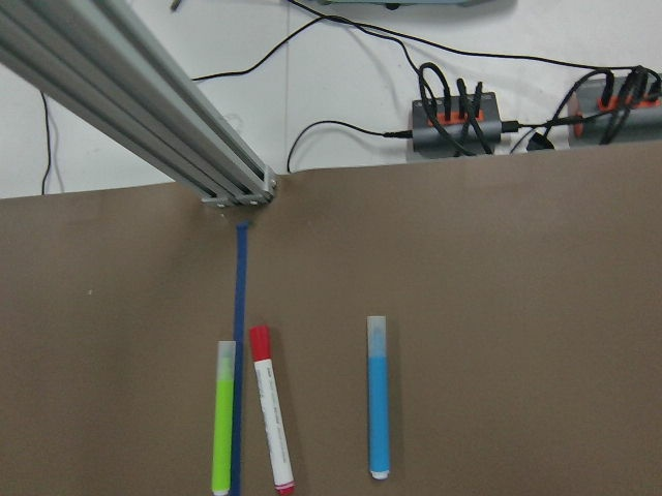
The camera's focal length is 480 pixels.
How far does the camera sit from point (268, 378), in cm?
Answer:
42.0 centimeters
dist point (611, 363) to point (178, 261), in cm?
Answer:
39.4 centimeters
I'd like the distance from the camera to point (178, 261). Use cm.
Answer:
47.1 centimeters
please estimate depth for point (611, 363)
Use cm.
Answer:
38.0 centimeters
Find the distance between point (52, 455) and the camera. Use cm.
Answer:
45.7 centimeters
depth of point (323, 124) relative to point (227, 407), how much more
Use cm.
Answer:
16.2 centimeters
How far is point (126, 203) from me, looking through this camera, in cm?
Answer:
49.5 centimeters
